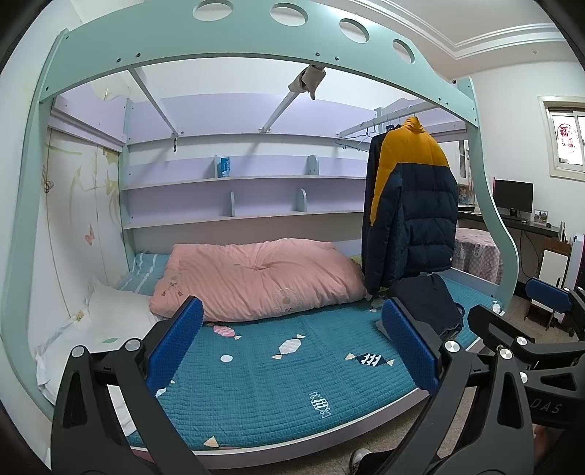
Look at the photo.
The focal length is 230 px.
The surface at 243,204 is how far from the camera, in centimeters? About 140.5 cm.
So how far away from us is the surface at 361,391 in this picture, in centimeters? That's 50.9 cm.
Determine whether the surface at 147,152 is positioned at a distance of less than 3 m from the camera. Yes.
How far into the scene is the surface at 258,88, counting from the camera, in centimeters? Its depth is about 130.3 cm.
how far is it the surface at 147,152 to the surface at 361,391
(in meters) Just about 1.655 m.
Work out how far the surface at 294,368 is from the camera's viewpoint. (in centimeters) That's 63.5 cm.
